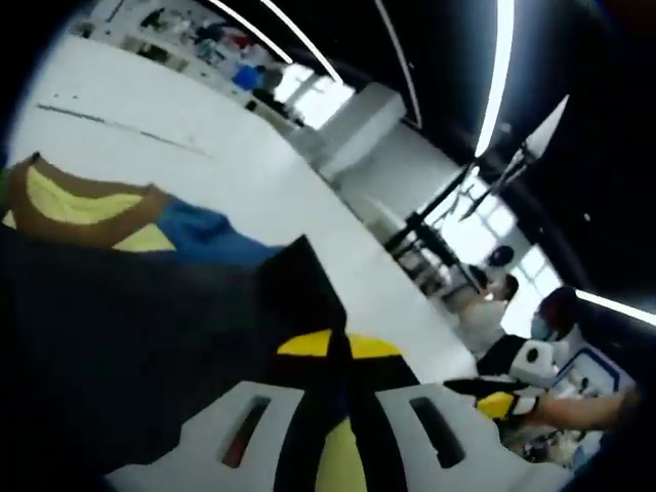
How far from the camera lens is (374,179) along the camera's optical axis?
14.579ft

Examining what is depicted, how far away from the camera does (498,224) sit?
3.486m

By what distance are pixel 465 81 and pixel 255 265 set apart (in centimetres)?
344.3

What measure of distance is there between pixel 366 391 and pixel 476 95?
11.661 feet

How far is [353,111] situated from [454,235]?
3119 millimetres

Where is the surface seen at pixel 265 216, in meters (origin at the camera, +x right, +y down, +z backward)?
(-0.077, -0.025, -0.227)

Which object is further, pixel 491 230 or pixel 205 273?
pixel 491 230

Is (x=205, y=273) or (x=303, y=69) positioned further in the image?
(x=303, y=69)

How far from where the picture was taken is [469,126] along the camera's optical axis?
2.859 meters

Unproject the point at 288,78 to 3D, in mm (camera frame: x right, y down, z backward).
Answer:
(-1300, -4343, -4563)

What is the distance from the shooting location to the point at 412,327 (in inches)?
11.49

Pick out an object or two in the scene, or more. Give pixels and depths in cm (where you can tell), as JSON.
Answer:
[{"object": "white table", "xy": [206, 164], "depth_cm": 20.3}, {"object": "garment", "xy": [123, 308]}]

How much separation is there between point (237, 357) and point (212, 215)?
0.338 ft

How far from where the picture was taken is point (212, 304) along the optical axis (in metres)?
0.096

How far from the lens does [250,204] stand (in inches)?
8.66

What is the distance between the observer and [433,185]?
4.040 m

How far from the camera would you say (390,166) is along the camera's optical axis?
436.8cm

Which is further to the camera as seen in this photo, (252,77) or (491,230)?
(491,230)
